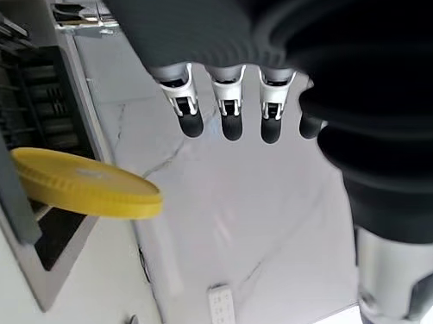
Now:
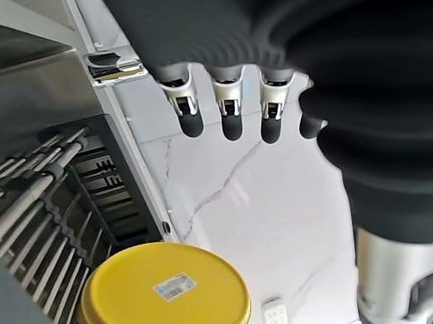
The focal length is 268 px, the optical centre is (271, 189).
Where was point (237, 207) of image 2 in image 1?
[186, 178]
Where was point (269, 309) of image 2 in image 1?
[214, 294]
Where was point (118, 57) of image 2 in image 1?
[82, 8]
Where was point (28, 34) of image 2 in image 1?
out of view
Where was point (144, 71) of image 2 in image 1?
[99, 23]
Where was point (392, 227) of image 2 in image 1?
on the gripper
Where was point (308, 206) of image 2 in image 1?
[255, 187]
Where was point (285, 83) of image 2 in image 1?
on the gripper
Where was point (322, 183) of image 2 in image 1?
[268, 167]
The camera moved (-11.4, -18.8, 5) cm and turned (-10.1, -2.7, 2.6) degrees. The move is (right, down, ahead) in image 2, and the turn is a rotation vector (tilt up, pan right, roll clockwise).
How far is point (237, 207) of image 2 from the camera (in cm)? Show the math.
Match in image 1: (186, 178)
Lens distortion: small
Corrected for the turn = (186, 178) rotated by (10.1, 2.7, -2.6) degrees = (197, 134)
Disparity in y = 134 - 207 = -73 px
Pixels from centre = 134 - 189 = -55 px
Depth = (focal length * move down - pixels from centre * move ahead) / disparity = (268 * (-18.8) - (-55) * 5) / (-73) = (-5038.4 - (-275)) / (-73) = -4763.4 / (-73) = 65.3 cm
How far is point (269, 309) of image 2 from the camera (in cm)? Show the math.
Match in image 1: (214, 294)
Lens distortion: small
Corrected for the turn = (214, 294) rotated by (10.1, 2.7, -2.6) degrees = (233, 244)
Disparity in y = 244 - 309 = -65 px
Pixels from centre = 244 - 189 = 55 px
Depth = (focal length * move down - pixels from centre * move ahead) / disparity = (268 * (-18.8) - 55 * 5) / (-65) = (-5038.4 - 275) / (-65) = -5313.4 / (-65) = 81.7 cm
